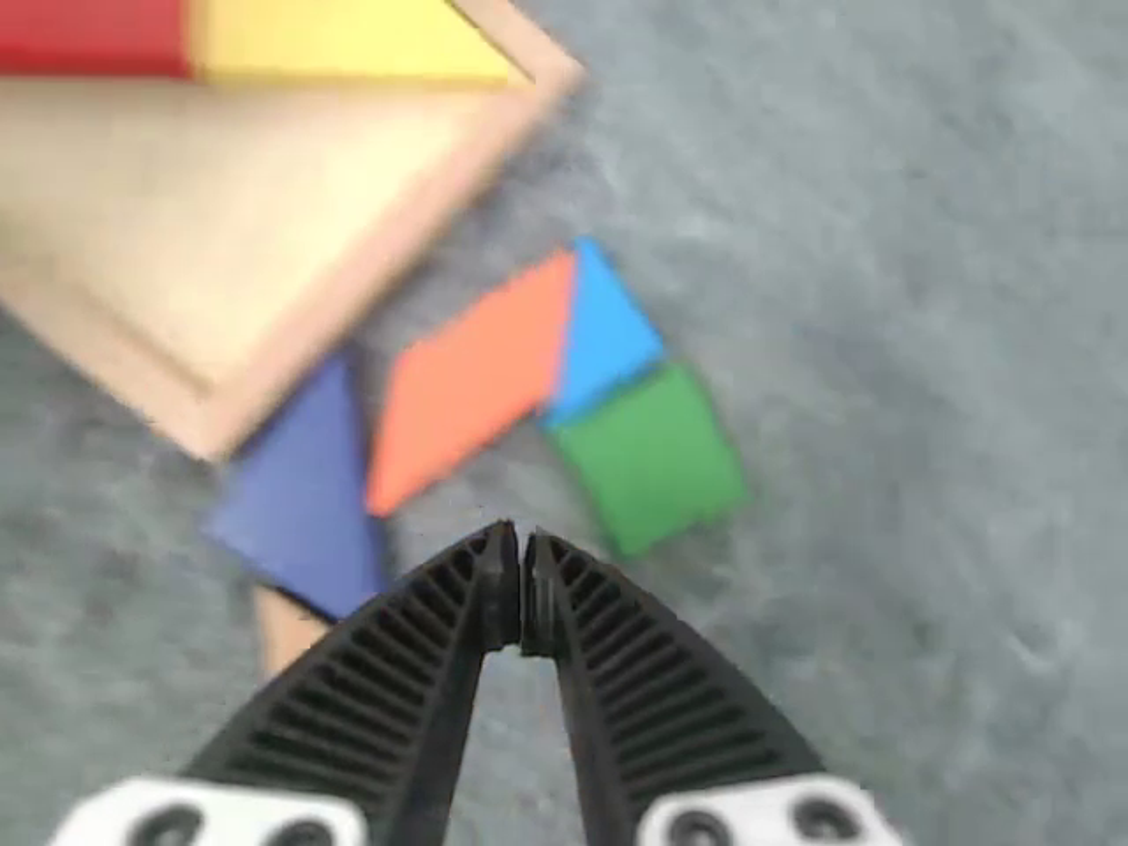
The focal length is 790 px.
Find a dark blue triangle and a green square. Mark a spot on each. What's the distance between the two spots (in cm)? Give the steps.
Dark blue triangle: at (309, 503), depth ≈ 17.0 cm
Green square: at (647, 459), depth ≈ 18.5 cm
Difference in the image plane ≈ 7.4 cm
Depth difference = 18.5 − 17.0 = 1.5 cm
Total distance = √(difference in the image plane² + depth difference²) = √(7.4² + 1.5²) = 7.6 cm
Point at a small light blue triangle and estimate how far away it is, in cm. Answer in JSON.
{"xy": [608, 328], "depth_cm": 18.6}
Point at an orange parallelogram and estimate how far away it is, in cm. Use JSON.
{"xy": [467, 378], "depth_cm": 17.9}
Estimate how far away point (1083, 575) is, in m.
0.216
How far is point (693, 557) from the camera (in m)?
0.196
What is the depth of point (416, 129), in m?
0.186
